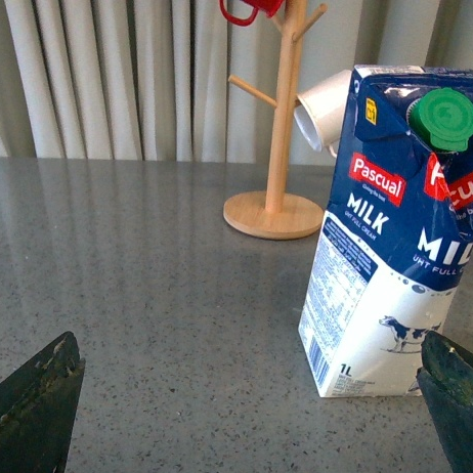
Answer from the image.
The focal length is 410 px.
How long is the milk at (396,224) in reality, in cm?
21 cm
distance camera the milk at (396,224)
Measure in cm.
22 cm
